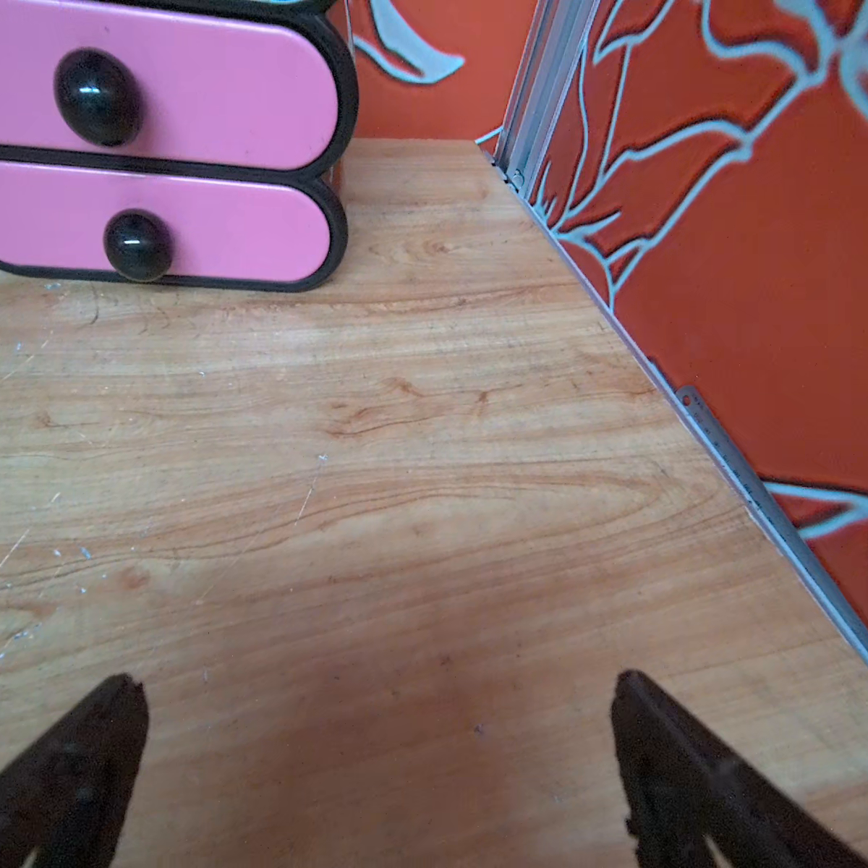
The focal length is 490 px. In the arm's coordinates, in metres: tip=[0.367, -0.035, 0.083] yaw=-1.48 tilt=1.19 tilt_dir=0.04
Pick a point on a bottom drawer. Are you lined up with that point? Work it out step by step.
Bottom drawer: pixel (251, 230)
Going straight down, the gripper lands at: (349, 766)
Error right in the picture: about -0.061 m
Error up in the picture: about 0.202 m
Picture right, in the arm's axes = (cos(yaw), sin(yaw)) = (cos(-1.48), sin(-1.48)) = (0.091, -0.996)
Picture up, in the arm's axes = (-sin(yaw), cos(yaw)) = (0.996, 0.091)
Move = error right * picture right + error up * picture up = -0.061 * (0.091, -0.996) + 0.202 * (0.996, 0.091) = (0.196, 0.079) m
New position = tip + move = (0.367, -0.035) + (0.196, 0.079) = (0.563, 0.044) m
Length of the move = sqrt(0.196^2 + 0.079^2) = 0.211 m
Lined up (within 0.02 m)? 0.211 >= 0.02, so no
